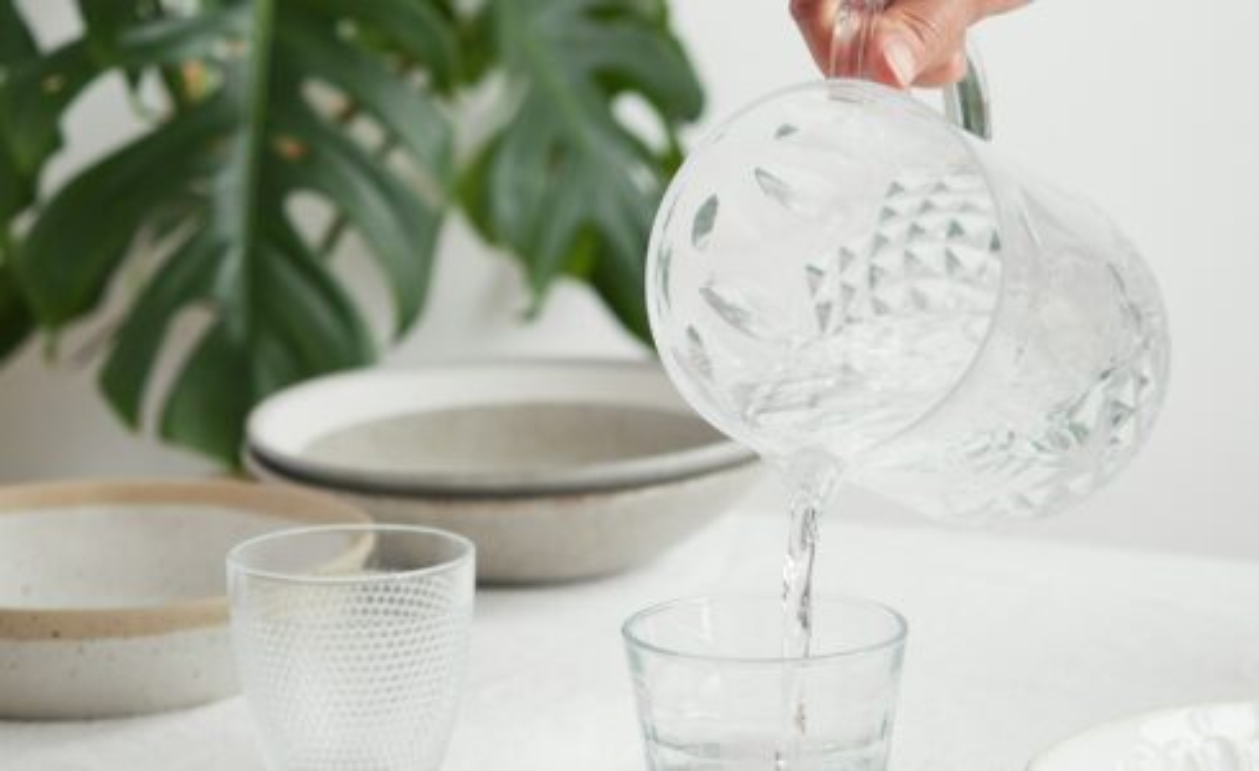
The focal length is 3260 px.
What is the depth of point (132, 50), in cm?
156.8
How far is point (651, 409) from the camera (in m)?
1.448
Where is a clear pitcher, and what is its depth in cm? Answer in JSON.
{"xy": [905, 304], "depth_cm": 108.1}
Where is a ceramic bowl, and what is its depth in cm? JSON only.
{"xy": [512, 461], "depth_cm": 145.6}
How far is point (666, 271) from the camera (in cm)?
109.6
